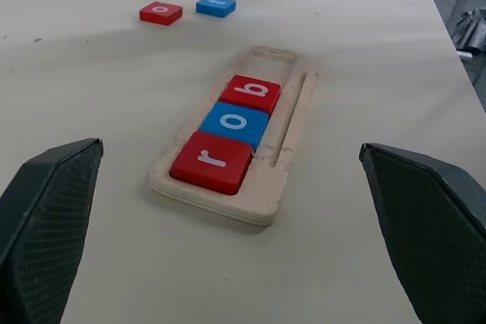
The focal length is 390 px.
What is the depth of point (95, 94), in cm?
25.5
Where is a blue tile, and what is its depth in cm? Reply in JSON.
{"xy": [230, 121], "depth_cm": 21.8}
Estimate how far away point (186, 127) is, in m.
0.220
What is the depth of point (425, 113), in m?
0.253
